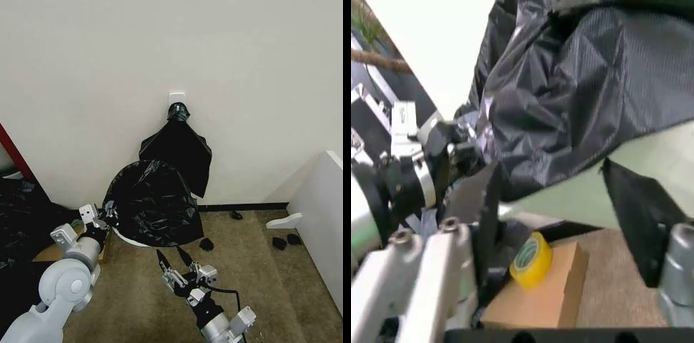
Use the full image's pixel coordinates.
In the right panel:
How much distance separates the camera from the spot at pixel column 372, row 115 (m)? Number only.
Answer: 0.981
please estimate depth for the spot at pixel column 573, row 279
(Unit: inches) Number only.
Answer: 22.1
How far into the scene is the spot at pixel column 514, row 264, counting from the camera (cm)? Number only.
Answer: 65.6
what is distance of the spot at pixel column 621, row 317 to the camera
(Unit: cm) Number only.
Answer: 48.6
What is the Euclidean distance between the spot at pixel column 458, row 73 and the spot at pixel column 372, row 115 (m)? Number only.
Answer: 0.584
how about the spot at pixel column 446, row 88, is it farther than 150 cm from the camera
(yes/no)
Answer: no
